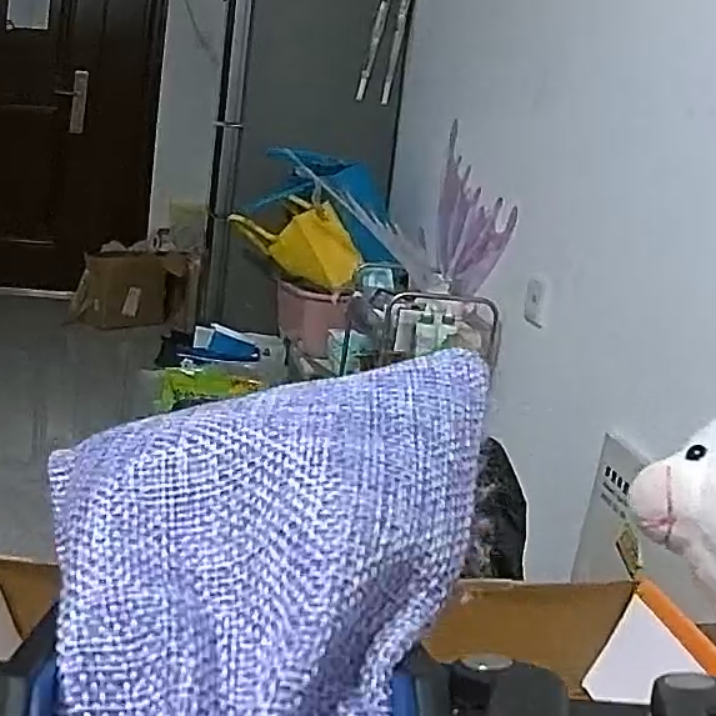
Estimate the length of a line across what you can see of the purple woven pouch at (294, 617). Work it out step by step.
Real size ≈ 5.2 cm
Edges: (58, 626), (436, 613)
Size in pixels = √((436 − 58)² + (626 − 613)²) = 378 px
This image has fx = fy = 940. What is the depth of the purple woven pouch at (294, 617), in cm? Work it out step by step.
Depth = focal length × real size / size in pixels = 940 × 5.2 / 378 = 12.9 cm
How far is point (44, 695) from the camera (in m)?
0.113
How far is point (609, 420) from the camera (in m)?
1.459
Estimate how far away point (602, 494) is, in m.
1.426
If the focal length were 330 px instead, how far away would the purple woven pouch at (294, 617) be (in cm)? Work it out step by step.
Depth = focal length × real size / size in pixels = 330 × 5.2 / 378 = 4.5 cm
